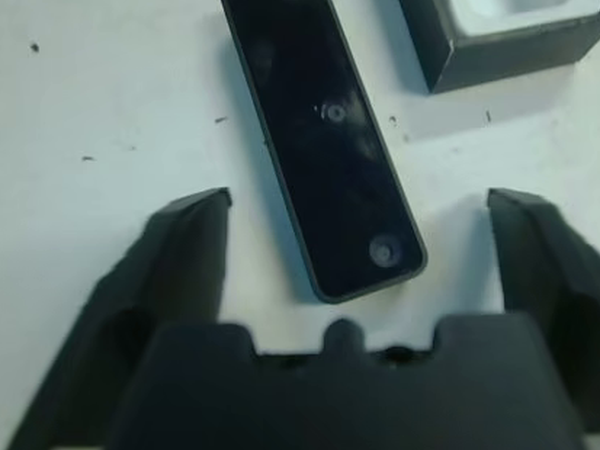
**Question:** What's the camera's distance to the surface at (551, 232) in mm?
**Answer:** It's roughly 85 mm from the lens.

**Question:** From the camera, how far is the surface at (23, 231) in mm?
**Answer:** Estimated at 121 mm.

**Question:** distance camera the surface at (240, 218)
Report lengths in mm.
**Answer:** I'd estimate 118 mm.

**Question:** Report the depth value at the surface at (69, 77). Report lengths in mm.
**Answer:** 130 mm or so.

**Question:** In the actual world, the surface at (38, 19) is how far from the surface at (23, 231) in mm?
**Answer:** Straight line: 63 mm.

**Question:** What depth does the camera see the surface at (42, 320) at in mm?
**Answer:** It's roughly 115 mm from the lens.

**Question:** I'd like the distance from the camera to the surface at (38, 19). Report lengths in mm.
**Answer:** Maybe 135 mm.

